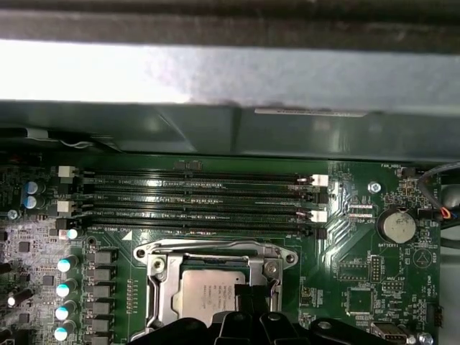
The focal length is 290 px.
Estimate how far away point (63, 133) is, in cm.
14.3
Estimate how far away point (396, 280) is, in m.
0.179
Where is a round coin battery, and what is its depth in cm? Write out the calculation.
Position in the image: (397, 225)
Endpoints: (377, 219), (415, 233)
Size in the image = √((415 - 377)² + (233 - 219)²) = 40 px
Physical size ≈ 2.3 cm
Distance from the camera = focal length · physical size / size in the image = 290 · 2.3 / 40 = 16.7 cm
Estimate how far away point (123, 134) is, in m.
0.132
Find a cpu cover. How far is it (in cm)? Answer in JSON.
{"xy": [172, 276], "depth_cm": 17.2}
